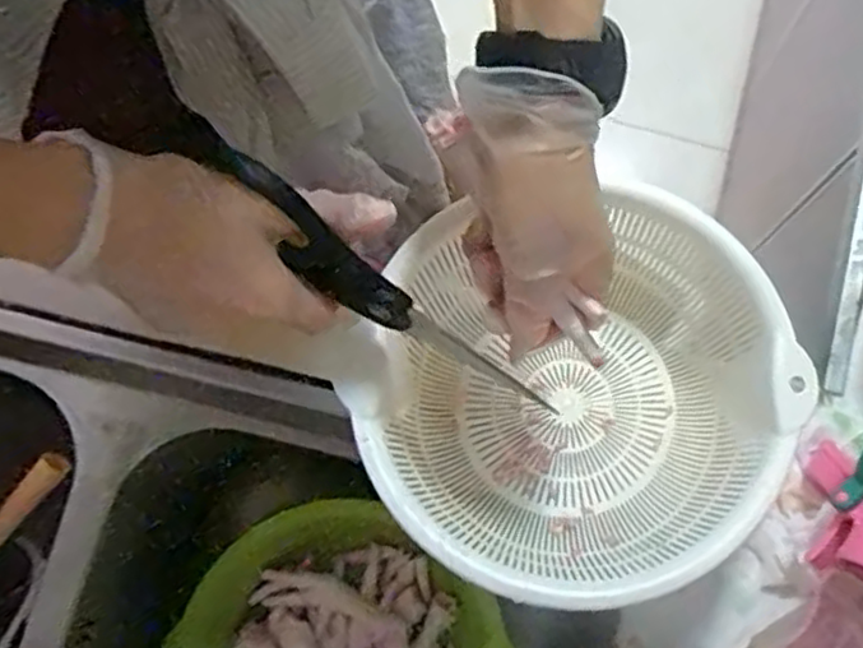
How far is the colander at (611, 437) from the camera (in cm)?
47.1
